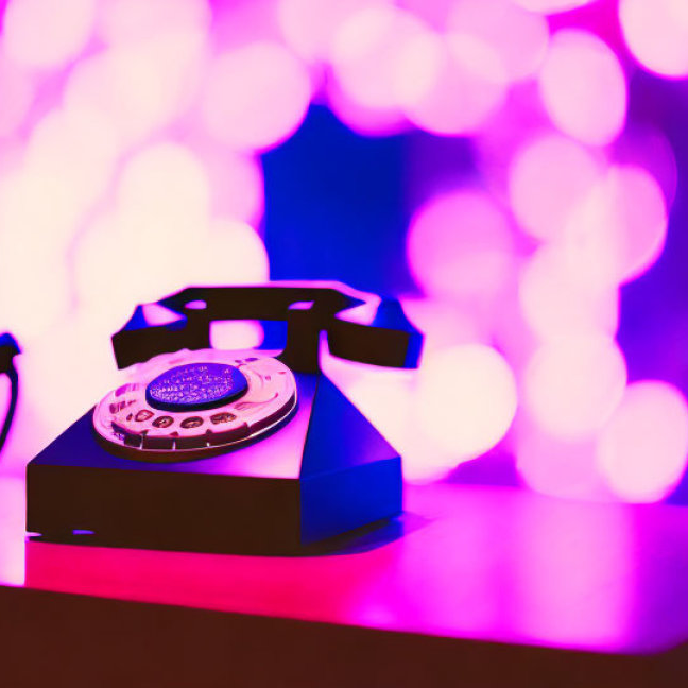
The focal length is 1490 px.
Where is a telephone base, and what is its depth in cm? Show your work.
Position in the image: (224, 485)
Edge pixels: (30, 504), (399, 469)
Size in the image = √((399 − 30)² + (504 − 469)²) = 371 px
Physical size ≈ 19.6 cm
Depth = focal length × physical size / size in the image = 1490 × 19.6 / 371 = 78.7 cm
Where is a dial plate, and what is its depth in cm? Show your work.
Position in the image: (195, 405)
Edge pixels: (93, 424), (295, 383)
Size in the image = √((295 − 93)² + (424 − 383)²) = 206 px
Physical size ≈ 11.5 cm
Depth = focal length × physical size / size in the image = 1490 × 11.5 / 206 = 83.2 cm
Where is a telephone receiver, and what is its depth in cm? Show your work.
Position in the image: (282, 307)
Edge pixels: (127, 322), (420, 334)
Size in the image = √((420 − 127)² + (334 − 322)²) = 293 px
Physical size ≈ 18.0 cm
Depth = focal length × physical size / size in the image = 1490 × 18.0 / 293 = 91.5 cm
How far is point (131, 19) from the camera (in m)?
1.067
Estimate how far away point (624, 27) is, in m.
0.947
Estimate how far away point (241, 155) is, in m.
1.031
